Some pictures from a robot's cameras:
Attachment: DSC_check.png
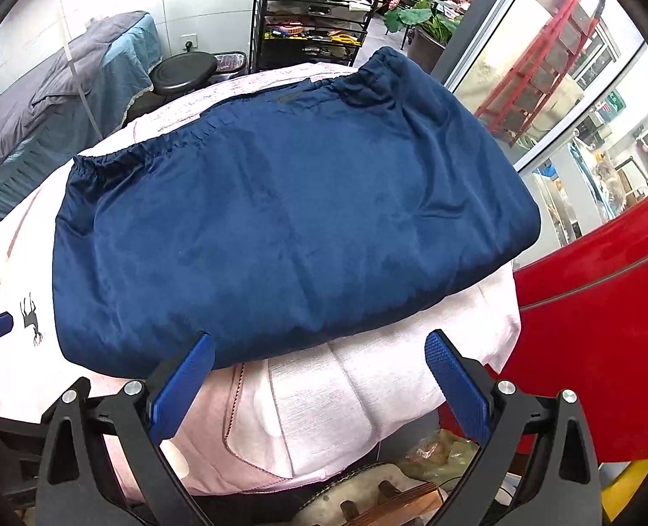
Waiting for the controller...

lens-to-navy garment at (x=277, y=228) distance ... 211 millimeters.
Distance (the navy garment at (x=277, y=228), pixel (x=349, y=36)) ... 799 millimeters.
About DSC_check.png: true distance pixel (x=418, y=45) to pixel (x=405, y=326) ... 2213 millimeters.
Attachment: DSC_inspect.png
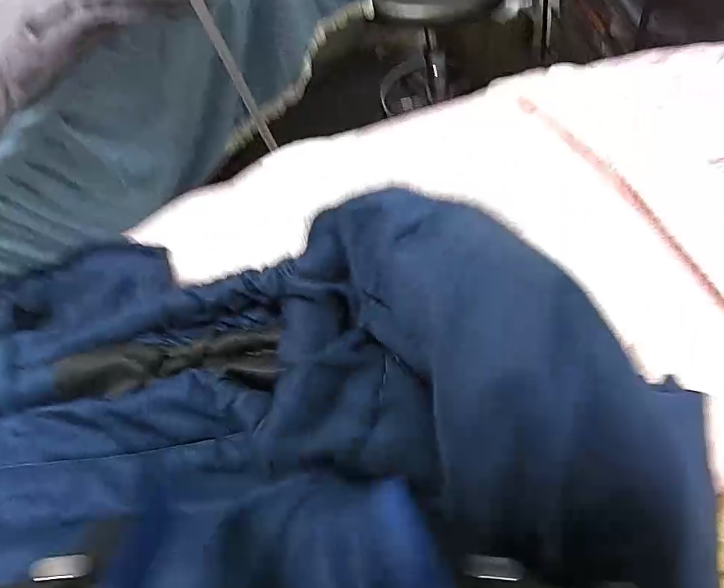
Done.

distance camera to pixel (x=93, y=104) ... 598 millimeters.
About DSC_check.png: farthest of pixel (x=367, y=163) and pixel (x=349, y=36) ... Pixel (x=349, y=36).
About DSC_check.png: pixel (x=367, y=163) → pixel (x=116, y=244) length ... 273 millimeters.
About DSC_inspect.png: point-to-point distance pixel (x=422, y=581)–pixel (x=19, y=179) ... 1024 millimeters.
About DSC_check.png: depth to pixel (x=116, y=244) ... 213 millimeters.
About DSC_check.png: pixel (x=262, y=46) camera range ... 584 millimeters.
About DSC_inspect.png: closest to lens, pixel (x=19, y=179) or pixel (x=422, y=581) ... Pixel (x=422, y=581).
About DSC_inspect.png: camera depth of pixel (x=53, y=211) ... 881 millimeters.
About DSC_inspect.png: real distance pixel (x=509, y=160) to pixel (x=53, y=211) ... 1022 millimeters.
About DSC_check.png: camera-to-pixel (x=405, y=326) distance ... 328 millimeters.
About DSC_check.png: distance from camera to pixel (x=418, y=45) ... 1441 millimeters.
